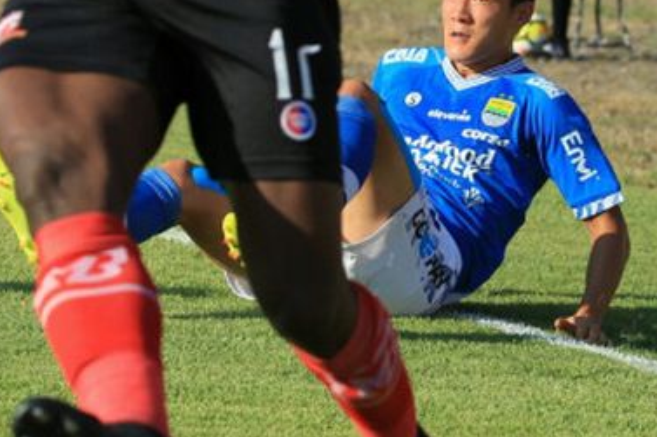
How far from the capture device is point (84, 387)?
20.8 feet

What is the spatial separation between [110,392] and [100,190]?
403 millimetres

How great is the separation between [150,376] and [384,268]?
641 centimetres

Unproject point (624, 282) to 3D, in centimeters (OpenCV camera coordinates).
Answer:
(112, 24, 1548)

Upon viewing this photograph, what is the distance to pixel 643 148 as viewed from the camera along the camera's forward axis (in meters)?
24.0

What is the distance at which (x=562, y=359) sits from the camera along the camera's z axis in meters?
12.3

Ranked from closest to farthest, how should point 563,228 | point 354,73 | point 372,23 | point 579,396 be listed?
1. point 579,396
2. point 563,228
3. point 354,73
4. point 372,23

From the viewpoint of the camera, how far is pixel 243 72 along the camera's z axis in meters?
6.74

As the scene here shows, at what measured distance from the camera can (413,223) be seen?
41.8 feet

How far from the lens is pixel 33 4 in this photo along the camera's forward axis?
6976 mm

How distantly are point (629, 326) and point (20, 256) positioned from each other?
231 cm

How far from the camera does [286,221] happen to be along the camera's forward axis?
22.0 feet

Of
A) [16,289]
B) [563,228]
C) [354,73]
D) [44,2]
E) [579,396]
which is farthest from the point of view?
[354,73]

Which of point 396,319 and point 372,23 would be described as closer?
point 396,319

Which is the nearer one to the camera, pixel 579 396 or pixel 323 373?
pixel 323 373

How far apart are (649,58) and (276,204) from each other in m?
27.4

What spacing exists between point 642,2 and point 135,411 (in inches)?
1502

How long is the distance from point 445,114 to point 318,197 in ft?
23.0

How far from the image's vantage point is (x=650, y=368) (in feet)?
40.4

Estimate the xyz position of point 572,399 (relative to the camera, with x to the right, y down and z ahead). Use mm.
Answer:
(667, 495, 11164)

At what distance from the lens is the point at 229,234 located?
12.4m

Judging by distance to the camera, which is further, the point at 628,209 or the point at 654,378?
the point at 628,209

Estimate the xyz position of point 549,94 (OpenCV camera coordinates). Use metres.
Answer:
(0.73, -0.41, 13.46)
